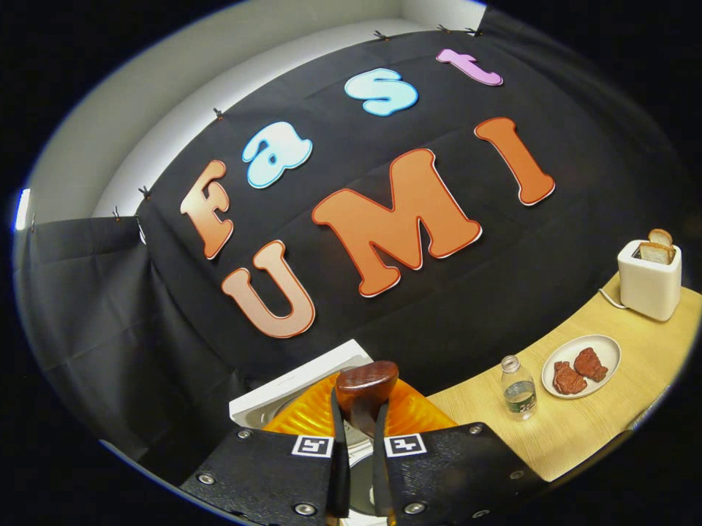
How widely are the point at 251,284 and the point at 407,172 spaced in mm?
594

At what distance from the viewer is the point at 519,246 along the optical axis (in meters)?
0.52

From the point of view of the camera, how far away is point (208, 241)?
0.70 metres

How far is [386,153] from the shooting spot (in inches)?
21.62

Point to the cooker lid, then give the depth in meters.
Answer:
(368, 383), 0.096 meters

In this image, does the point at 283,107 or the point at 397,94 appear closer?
the point at 397,94

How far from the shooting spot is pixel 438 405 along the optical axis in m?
0.50

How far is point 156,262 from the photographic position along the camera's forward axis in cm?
75.5

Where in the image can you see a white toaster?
(650,283)

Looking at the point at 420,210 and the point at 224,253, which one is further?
the point at 224,253

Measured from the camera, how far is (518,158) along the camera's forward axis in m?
0.47

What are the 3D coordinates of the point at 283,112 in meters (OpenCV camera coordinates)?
(-0.222, -0.555, 0.586)

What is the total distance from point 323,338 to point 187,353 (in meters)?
0.61

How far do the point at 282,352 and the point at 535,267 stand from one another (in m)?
0.86

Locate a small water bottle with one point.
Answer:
(518, 391)

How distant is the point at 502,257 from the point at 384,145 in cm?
46.2

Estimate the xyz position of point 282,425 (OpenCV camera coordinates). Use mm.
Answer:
(-32, 84, 79)

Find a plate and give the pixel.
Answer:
[607,349]

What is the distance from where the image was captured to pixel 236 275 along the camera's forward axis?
27.61 inches

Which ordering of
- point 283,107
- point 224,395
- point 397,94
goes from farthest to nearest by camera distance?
1. point 224,395
2. point 283,107
3. point 397,94

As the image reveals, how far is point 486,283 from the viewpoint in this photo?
554 mm

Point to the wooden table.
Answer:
[588, 431]
